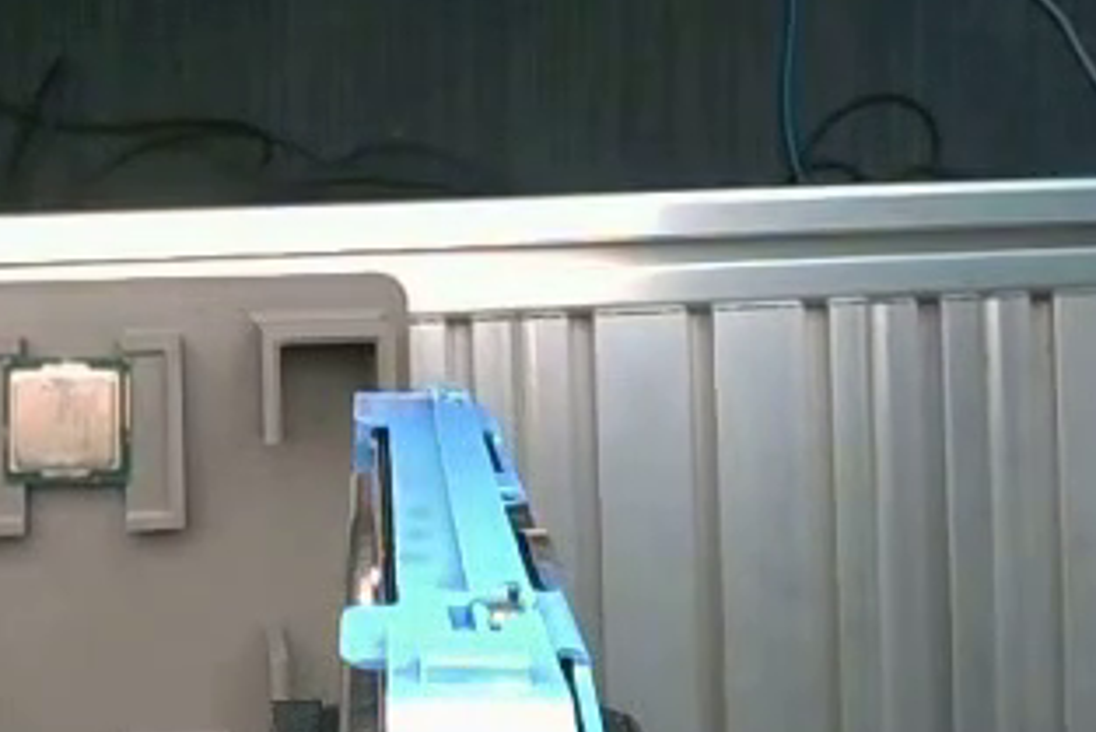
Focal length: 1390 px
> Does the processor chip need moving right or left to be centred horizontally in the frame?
right
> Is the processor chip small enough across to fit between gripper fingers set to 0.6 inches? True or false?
False.
